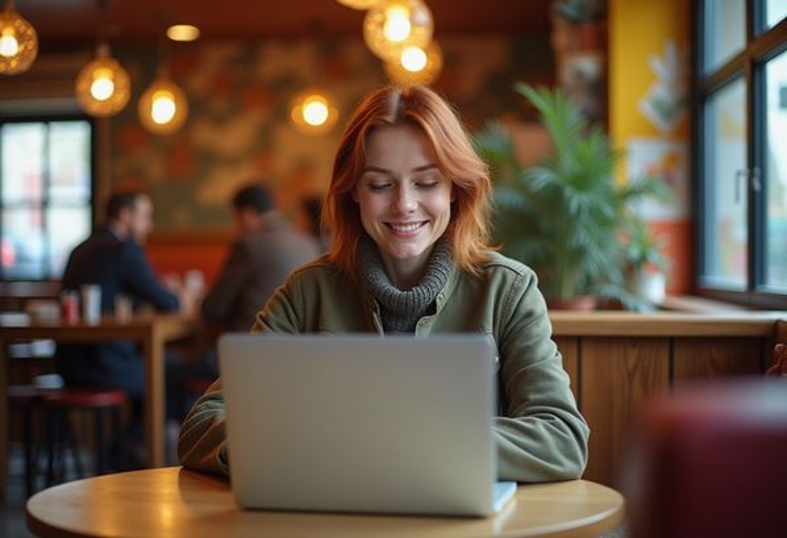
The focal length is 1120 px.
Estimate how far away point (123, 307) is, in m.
5.297
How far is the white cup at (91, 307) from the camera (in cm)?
509.4
